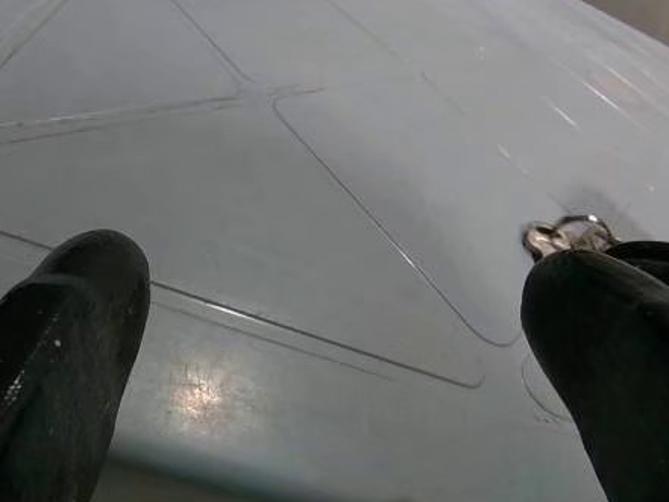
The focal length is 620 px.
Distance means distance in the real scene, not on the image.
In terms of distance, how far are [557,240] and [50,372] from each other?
0.582 feet

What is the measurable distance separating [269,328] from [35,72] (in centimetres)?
9.0

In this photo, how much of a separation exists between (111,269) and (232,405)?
3.7 cm

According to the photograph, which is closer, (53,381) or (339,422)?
(53,381)

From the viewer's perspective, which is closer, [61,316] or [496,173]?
[61,316]

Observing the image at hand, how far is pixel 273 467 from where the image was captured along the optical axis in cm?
10.4

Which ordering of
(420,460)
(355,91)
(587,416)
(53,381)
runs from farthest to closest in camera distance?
(355,91), (420,460), (587,416), (53,381)

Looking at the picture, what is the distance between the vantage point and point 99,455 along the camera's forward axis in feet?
0.268

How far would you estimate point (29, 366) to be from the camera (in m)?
0.062

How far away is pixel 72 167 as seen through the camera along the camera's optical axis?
0.129 metres

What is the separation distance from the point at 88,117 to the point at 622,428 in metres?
0.130

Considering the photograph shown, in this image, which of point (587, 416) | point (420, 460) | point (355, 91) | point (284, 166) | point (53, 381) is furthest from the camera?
point (355, 91)

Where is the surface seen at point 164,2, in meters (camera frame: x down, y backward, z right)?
(-0.092, -0.218, -0.063)

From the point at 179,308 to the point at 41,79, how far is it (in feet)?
0.243

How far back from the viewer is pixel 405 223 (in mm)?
180

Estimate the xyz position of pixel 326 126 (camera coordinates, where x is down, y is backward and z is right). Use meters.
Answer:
(-0.041, -0.201, -0.002)

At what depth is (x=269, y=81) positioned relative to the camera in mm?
207

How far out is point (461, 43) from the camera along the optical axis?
1.181 ft

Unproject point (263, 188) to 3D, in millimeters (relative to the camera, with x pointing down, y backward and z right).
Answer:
(-16, -160, -19)

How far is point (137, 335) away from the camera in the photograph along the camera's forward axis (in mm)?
95

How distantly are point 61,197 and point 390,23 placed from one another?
0.245 meters

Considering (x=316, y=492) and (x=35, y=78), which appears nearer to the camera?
(x=316, y=492)

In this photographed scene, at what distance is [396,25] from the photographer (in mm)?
326
